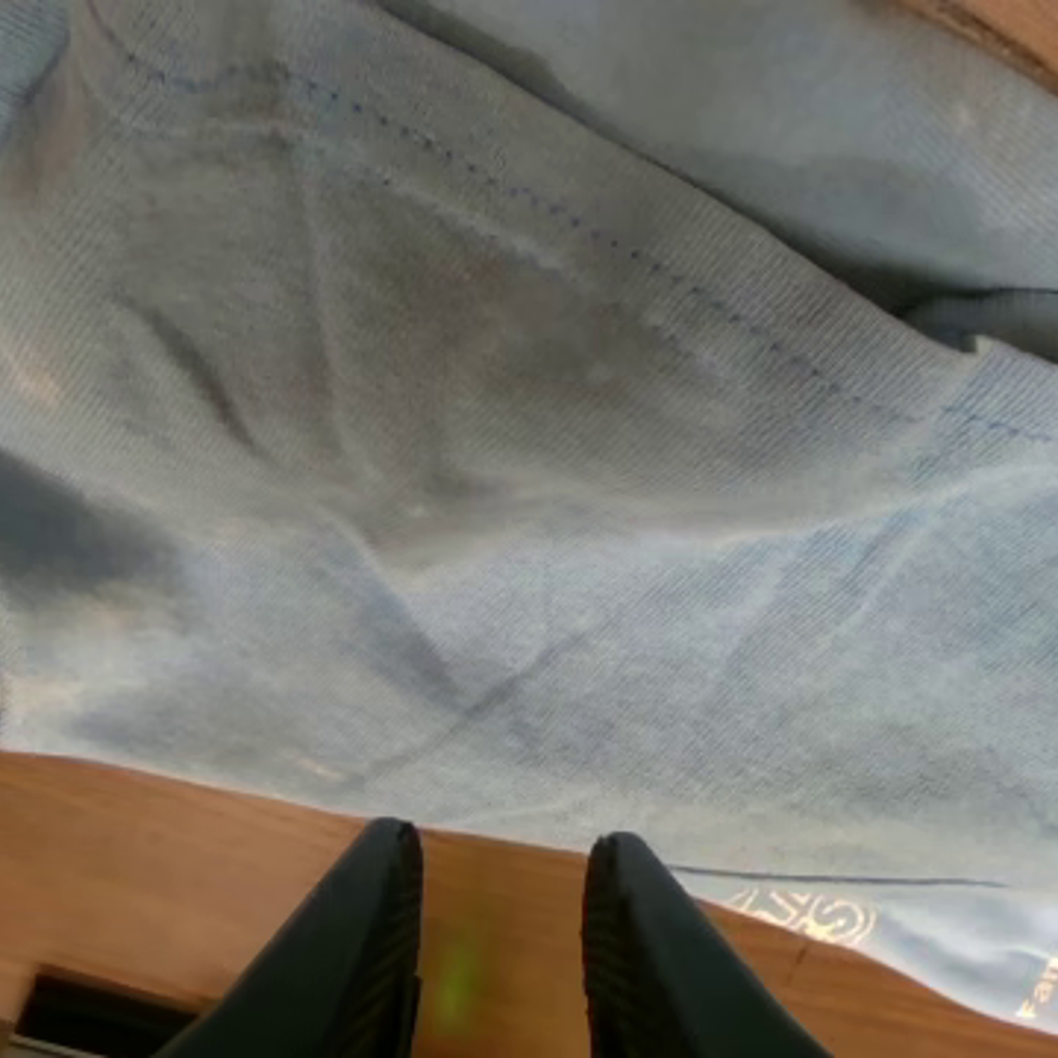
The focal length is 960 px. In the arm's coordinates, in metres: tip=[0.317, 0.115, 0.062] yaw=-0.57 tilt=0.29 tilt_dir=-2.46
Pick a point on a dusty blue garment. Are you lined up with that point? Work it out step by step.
Dusty blue garment: at (292, 398)
Where the gripper would land: (547, 452)
Error right in the image ≈ -0.033 m
Error up in the image ≈ 0.018 m
Image right, in the arm's axes = (cos(yaw), sin(yaw)) = (cos(-0.57), sin(-0.57)) = (0.842, -0.540)
Image up, in the arm's axes = (-sin(yaw), cos(yaw)) = (0.540, 0.842)
Move = error right × image right + error up × image up = -0.033 × (0.842, -0.540) + 0.018 × (0.540, 0.842) = (-0.018, 0.033) m
Goal = tip + move = (0.317, 0.115) + (-0.018, 0.033) = (0.299, 0.148) m
Length of the move = √((-0.018)² + 0.033²) = 0.038 m
Lined up (within 0.02 m)? 0.038 ≥ 0.02, so no
